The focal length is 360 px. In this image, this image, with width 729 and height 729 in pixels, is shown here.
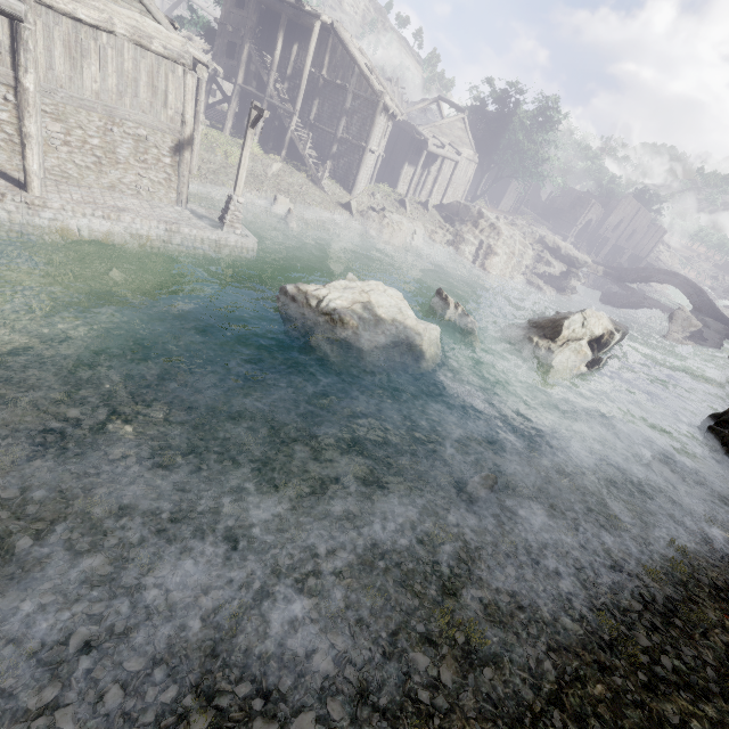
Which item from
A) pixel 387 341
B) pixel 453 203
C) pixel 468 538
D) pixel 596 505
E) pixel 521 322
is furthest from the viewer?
pixel 453 203

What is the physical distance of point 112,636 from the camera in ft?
14.8

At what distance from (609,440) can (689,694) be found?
9970 millimetres

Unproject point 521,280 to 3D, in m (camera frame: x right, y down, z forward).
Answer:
(14.78, -7.90, 34.41)

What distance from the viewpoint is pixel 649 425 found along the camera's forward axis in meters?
16.3

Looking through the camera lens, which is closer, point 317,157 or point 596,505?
point 596,505

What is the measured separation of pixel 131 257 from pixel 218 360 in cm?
638

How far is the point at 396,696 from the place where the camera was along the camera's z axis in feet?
15.4

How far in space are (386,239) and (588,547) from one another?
75.1 ft

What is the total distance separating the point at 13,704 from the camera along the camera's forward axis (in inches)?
150

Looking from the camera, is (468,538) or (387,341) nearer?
(468,538)

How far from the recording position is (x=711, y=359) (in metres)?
30.7

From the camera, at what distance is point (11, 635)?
4.30 metres

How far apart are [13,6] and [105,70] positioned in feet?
10.8

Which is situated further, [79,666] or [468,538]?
[468,538]

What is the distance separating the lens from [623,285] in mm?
51906

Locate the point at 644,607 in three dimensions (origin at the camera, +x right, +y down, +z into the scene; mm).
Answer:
(5340, 4644, 6961)

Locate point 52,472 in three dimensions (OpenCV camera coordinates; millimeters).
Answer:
(-5308, 1834, 6211)

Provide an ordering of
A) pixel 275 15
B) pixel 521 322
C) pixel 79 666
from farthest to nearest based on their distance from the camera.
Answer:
pixel 275 15 > pixel 521 322 > pixel 79 666

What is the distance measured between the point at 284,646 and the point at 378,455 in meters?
4.72

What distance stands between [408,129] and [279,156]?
14391 millimetres

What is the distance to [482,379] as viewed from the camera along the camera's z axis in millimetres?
15352

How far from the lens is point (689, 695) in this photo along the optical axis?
5.55m
